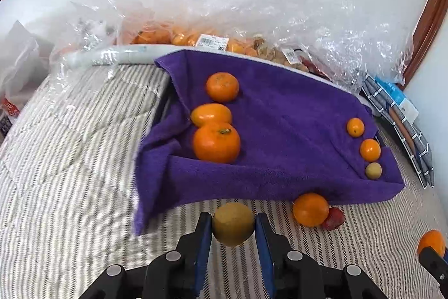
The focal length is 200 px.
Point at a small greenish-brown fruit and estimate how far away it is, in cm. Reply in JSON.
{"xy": [233, 224], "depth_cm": 10.9}
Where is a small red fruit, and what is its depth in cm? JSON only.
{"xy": [334, 219], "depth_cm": 16.8}
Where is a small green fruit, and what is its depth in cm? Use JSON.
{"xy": [373, 171], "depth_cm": 21.8}
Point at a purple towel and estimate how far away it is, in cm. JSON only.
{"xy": [284, 144], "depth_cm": 22.3}
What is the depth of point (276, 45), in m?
0.324
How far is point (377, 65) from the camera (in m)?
0.277
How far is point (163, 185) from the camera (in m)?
0.139
